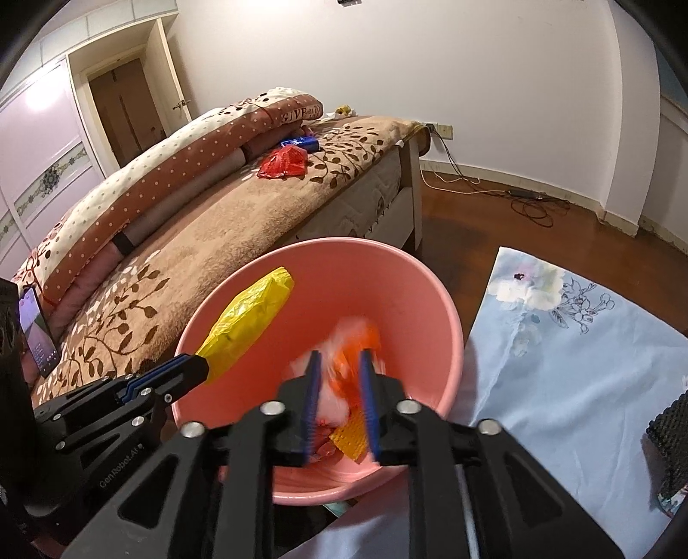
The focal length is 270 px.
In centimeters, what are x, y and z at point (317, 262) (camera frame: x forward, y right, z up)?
(25.8, -2.4, 2.9)

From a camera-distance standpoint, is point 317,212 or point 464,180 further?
point 464,180

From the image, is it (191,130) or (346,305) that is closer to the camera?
(346,305)

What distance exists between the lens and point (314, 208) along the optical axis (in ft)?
1.366

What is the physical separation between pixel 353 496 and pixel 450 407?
6.8 cm

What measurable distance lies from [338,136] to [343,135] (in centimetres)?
1.3

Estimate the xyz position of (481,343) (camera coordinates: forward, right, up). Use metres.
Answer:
(0.180, 0.107, -0.039)

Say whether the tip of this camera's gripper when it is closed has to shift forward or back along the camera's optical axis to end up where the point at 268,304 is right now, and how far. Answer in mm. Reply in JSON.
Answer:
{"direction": "forward", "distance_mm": 38}

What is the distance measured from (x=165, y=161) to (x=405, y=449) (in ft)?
1.808

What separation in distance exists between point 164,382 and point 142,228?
42.7 cm

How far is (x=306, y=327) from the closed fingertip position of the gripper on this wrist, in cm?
16.6

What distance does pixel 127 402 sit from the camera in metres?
0.091

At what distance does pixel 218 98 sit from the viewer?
180.1 centimetres

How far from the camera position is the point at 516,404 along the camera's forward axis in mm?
140

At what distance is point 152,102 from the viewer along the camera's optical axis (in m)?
1.939

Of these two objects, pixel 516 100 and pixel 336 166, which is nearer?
pixel 336 166

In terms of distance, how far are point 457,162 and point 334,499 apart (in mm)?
1687

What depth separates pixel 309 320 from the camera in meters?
0.287

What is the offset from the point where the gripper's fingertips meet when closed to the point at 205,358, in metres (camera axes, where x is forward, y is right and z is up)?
(0.022, -0.089, -0.007)

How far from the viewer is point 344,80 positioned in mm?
1291

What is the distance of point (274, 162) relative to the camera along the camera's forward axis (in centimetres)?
44.8

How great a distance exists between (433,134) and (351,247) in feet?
4.869

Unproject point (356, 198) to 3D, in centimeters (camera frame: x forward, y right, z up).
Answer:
(54.1, 3.1, 19.9)

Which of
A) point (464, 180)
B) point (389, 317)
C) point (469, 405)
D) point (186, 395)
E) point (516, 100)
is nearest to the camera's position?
point (469, 405)

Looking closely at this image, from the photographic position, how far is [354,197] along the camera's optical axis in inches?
20.93

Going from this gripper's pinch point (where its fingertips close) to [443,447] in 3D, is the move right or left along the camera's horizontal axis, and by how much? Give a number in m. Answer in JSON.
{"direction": "right", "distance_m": 0.026}

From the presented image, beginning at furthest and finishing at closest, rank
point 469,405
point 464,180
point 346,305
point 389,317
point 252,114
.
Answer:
1. point 464,180
2. point 252,114
3. point 346,305
4. point 389,317
5. point 469,405
